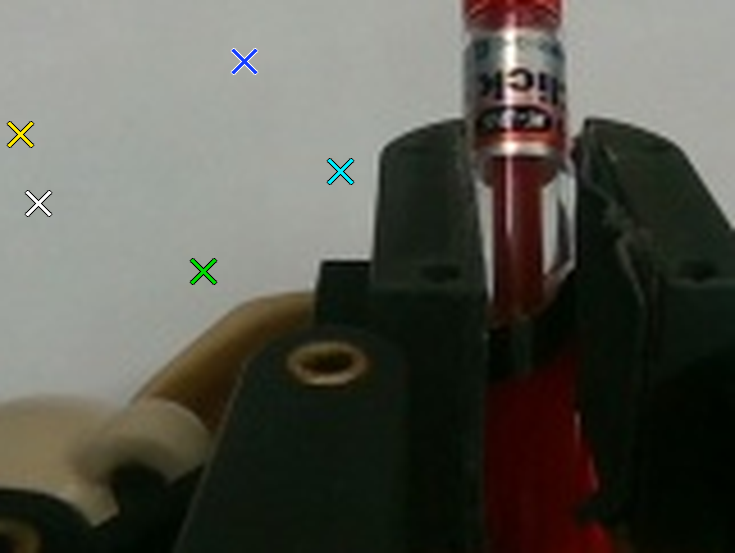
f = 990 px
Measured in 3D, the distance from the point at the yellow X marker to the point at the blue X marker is 2.2 inches.
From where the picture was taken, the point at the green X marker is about 8.2 inches away.
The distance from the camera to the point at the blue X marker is 9.6 inches.
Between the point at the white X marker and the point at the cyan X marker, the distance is 2.6 inches.
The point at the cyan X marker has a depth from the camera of 8.9 inches.
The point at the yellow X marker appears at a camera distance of 8.8 inches.
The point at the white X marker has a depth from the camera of 8.4 inches.
